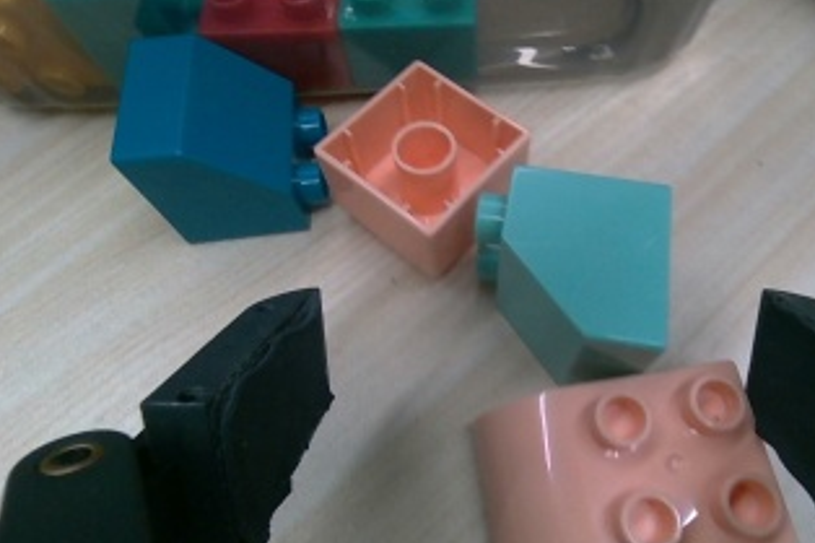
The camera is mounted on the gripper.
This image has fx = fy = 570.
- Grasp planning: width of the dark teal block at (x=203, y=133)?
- 0.034 metres
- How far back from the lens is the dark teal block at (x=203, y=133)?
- Estimated at 0.110 metres.
